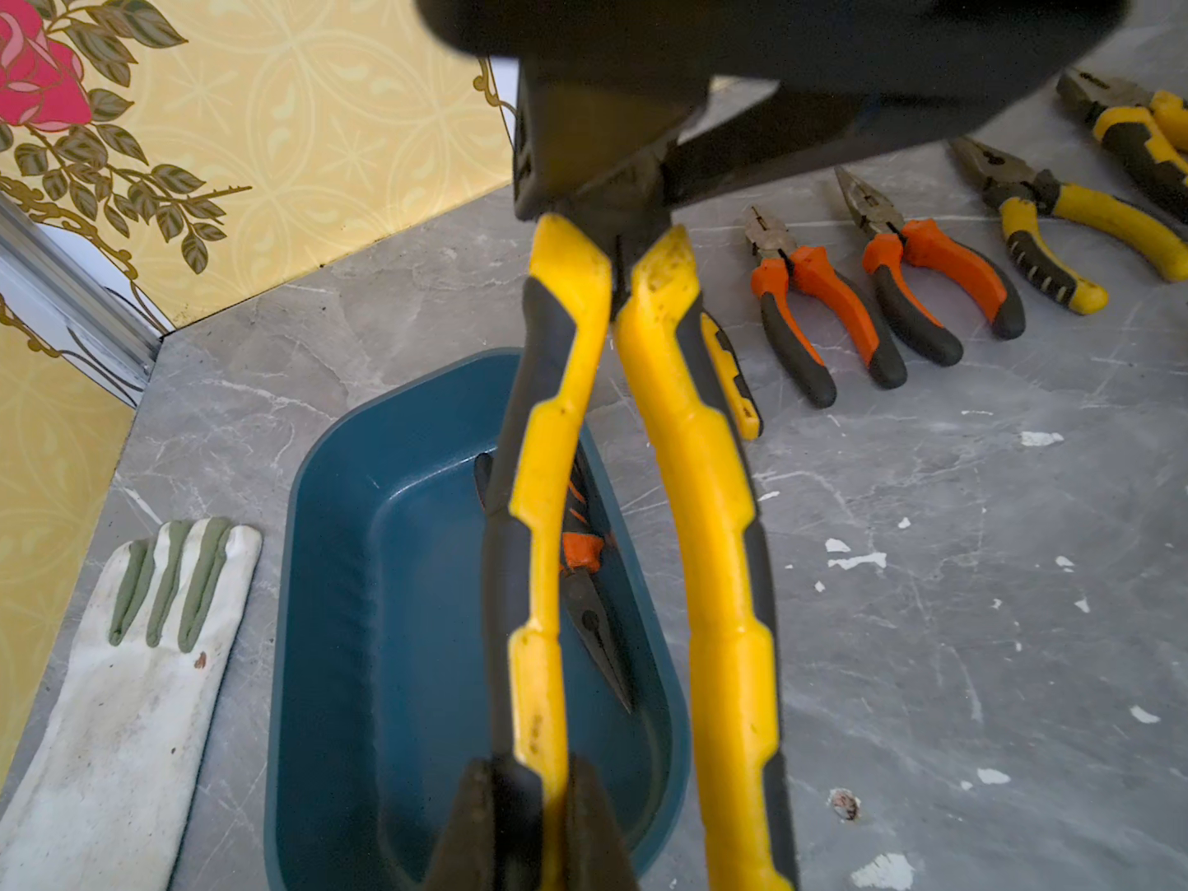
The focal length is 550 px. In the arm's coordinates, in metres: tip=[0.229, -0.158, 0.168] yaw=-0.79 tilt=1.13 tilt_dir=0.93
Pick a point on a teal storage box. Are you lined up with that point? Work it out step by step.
Teal storage box: pixel (389, 640)
Where the gripper would land if it went straight down: (517, 789)
Error right in the picture ≈ -0.124 m
Error up in the picture ≈ 0.101 m
Picture right, in the arm's axes = (cos(yaw), sin(yaw)) = (cos(-0.79), sin(-0.79)) = (0.704, -0.710)
Picture up, in the arm's axes = (-sin(yaw), cos(yaw)) = (0.710, 0.704)
Move = error right × picture right + error up × picture up = -0.124 × (0.704, -0.710) + 0.101 × (0.710, 0.704) = (-0.016, 0.159) m
New position = tip + move = (0.229, -0.158) + (-0.016, 0.159) = (0.213, 0.001) m
Distance to move = √((-0.016)² + 0.159²) = 0.160 m
Lined up (within 0.02 m)? 0.160 ≥ 0.02, so no
